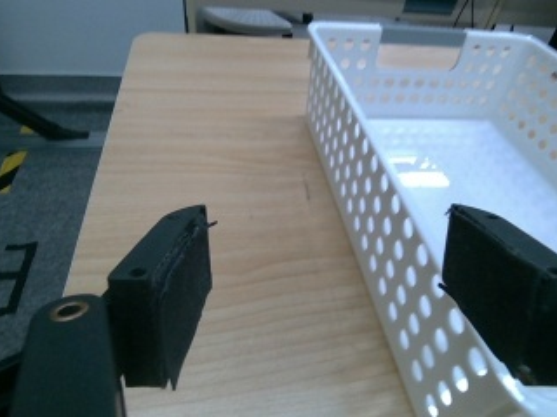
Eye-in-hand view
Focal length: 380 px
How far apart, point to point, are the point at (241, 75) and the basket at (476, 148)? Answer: 24.3 cm.
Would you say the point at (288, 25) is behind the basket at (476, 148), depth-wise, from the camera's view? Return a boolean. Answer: True
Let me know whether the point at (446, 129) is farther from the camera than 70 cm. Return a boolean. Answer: False
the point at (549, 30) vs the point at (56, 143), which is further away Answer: The point at (549, 30).
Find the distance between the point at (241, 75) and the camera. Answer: 39.9 cm.
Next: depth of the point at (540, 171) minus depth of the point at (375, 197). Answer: 11.7 cm.
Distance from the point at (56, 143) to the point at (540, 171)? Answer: 134.1 cm.
